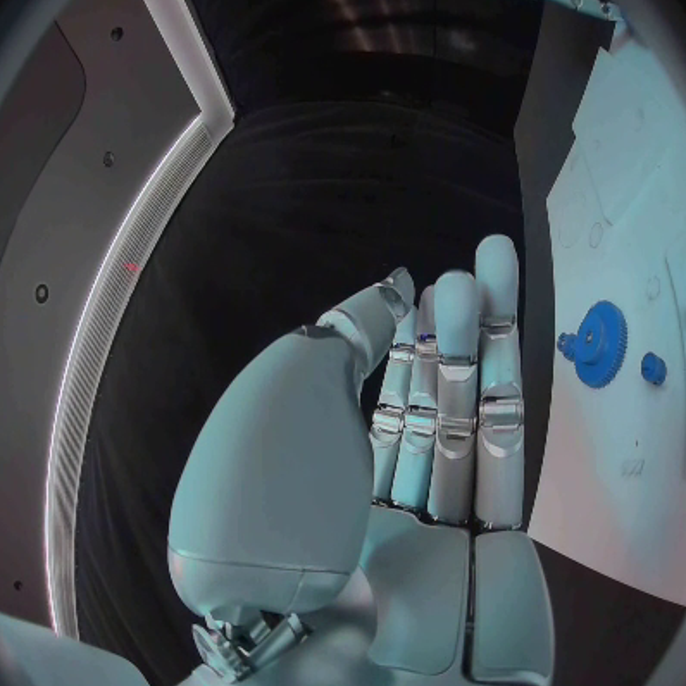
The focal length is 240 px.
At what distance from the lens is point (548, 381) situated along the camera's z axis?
21.2 centimetres

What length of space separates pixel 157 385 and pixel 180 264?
1.531 ft

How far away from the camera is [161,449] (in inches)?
24.77

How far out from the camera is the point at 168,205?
1.10 metres

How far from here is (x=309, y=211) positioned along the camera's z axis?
0.81 metres

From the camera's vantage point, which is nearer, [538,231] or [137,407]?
[538,231]

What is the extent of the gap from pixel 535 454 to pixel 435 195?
72.5cm

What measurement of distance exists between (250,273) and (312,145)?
59.4 cm

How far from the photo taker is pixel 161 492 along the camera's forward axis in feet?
1.89

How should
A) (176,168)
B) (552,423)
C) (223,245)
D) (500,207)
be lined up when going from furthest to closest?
(176,168) → (223,245) → (500,207) → (552,423)

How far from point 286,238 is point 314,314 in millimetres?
287

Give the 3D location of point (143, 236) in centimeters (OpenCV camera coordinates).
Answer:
(-113.8, -51.5, 101.4)

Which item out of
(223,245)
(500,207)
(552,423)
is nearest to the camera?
(552,423)

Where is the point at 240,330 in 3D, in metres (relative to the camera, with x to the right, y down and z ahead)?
(-0.327, -0.037, 0.707)

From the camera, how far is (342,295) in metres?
0.67

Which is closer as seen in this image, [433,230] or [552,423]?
[552,423]

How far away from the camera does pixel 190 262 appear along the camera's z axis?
2.941 feet

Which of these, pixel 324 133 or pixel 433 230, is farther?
pixel 324 133

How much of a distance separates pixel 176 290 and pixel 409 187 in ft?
3.25

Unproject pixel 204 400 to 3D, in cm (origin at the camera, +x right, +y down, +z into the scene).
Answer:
(-44.0, 13.9, 65.3)

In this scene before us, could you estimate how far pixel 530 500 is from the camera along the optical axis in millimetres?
182

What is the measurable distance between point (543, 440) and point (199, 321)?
3.143 feet

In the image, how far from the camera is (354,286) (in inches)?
26.27
